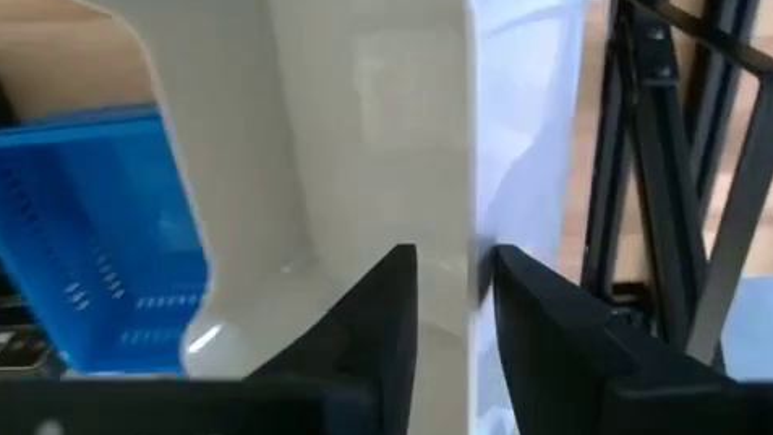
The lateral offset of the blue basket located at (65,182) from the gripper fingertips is 241mm left.
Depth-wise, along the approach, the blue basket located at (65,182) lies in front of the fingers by 225mm.
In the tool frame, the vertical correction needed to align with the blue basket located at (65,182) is 69mm down.
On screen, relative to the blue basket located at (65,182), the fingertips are lower.
